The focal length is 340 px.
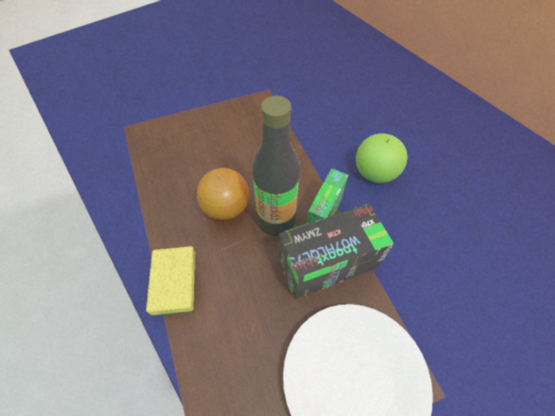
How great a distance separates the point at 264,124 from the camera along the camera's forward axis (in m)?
0.350

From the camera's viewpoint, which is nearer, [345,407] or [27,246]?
[345,407]

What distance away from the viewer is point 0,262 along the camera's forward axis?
48.76 inches

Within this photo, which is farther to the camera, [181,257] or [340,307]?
[181,257]

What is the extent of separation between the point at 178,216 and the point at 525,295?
1.720 ft

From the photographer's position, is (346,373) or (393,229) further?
(393,229)

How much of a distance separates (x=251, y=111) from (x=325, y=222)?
33.2cm

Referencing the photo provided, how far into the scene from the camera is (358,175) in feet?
1.920

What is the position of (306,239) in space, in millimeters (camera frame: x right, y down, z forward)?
(37, 40, 425)

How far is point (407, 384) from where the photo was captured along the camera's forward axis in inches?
15.94

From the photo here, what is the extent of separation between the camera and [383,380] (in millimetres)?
412

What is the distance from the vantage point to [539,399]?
1.333ft

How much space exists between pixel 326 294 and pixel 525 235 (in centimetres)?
33.2

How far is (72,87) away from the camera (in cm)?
70.5

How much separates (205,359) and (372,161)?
37.1 cm

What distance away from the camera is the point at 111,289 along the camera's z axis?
1186 millimetres

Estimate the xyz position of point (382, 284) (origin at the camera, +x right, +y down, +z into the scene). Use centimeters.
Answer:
(15.1, 11.0, 48.1)
